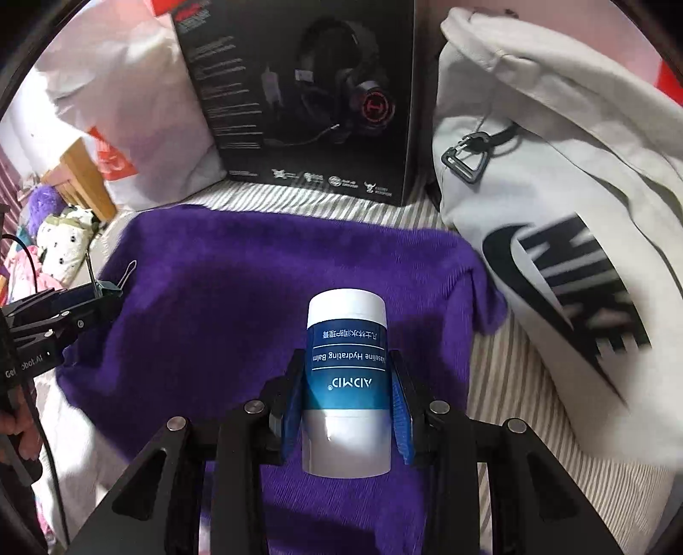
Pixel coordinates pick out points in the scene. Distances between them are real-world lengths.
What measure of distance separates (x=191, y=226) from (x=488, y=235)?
24.8 centimetres

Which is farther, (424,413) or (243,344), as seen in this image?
(243,344)

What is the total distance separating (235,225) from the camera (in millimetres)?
199

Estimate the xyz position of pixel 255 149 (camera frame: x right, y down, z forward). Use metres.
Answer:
(-0.093, -0.144, 0.228)

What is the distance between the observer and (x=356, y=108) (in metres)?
0.16

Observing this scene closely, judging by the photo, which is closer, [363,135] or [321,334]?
[321,334]

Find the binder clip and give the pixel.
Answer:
[106, 286]

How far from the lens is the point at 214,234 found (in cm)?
21.0

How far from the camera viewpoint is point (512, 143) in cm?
12.5

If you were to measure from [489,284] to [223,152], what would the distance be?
0.960ft

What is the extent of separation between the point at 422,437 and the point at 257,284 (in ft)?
0.55

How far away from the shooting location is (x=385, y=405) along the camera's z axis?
9.6 centimetres

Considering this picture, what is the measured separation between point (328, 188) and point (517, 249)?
18.3 cm

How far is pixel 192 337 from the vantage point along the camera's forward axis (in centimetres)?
17.8

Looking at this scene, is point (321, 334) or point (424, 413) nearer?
point (424, 413)

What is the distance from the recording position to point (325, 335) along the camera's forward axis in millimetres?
104

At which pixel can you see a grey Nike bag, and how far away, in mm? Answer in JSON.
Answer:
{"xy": [554, 213], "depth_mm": 105}

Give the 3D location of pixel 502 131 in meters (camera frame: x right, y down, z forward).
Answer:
(0.103, -0.106, 0.128)

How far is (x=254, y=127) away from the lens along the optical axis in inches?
8.00
